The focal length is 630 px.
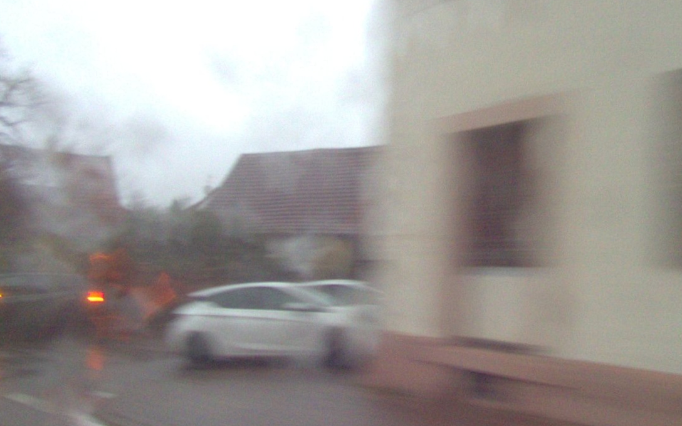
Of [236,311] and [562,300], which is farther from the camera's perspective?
[236,311]

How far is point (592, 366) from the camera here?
5423 millimetres

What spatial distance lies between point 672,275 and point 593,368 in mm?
1042

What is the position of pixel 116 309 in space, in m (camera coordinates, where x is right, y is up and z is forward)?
(-6.90, -2.90, 19.05)

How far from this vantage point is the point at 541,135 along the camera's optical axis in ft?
20.3

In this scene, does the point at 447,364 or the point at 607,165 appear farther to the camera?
the point at 447,364

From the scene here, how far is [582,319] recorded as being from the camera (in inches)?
220

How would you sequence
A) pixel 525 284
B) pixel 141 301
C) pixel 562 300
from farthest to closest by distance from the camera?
pixel 141 301
pixel 525 284
pixel 562 300

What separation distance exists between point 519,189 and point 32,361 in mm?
9708

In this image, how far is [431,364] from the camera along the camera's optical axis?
22.5 feet

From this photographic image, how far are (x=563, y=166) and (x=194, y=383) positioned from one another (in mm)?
17264

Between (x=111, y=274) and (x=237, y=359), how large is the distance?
10007mm

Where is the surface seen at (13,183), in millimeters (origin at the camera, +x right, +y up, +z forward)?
(-9613, 818, 18566)

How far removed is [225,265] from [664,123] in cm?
1820

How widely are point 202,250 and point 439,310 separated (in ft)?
51.7

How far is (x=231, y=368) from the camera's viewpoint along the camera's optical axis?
35.7 ft

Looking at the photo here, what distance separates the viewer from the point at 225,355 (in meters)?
10.6

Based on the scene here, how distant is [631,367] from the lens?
5154 millimetres

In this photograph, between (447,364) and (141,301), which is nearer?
(447,364)

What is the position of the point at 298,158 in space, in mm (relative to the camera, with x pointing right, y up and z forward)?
(-2706, 3294, 40138)

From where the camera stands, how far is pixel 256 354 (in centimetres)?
1043

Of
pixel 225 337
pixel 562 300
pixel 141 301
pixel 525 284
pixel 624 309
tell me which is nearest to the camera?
pixel 624 309

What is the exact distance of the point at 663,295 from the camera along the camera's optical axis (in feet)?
16.6
